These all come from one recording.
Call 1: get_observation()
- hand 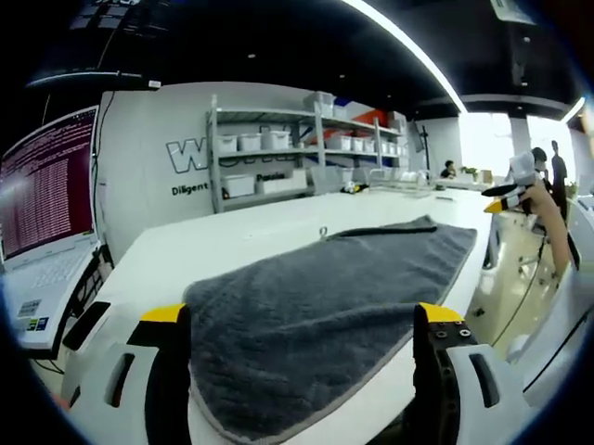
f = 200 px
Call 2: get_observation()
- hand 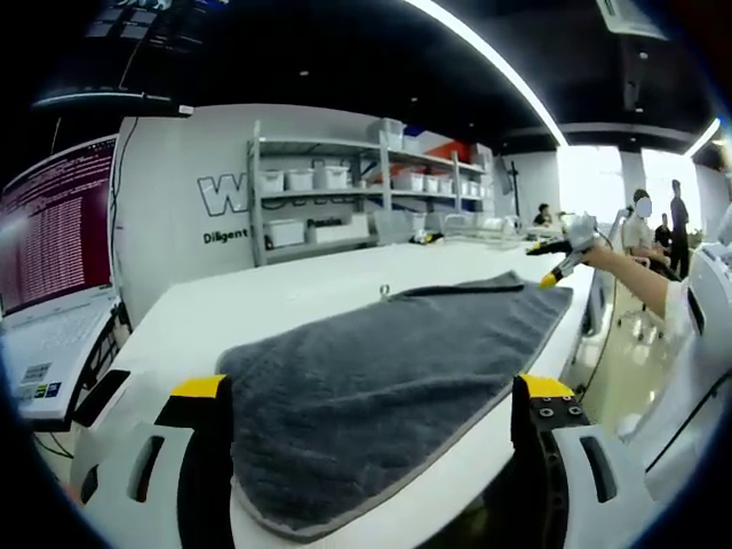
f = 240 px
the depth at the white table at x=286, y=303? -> ~0.56 m
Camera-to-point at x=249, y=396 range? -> ~0.23 m
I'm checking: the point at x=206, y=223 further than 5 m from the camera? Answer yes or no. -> No
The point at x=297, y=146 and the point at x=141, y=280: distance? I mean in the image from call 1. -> ~2.94 m
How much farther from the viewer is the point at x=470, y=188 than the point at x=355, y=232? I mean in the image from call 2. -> ~1.08 m
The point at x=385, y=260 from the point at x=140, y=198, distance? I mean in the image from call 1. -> ~2.80 m
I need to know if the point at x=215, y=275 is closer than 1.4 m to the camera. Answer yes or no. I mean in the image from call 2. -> No
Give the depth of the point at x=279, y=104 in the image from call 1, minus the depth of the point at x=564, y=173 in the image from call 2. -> -0.86 m
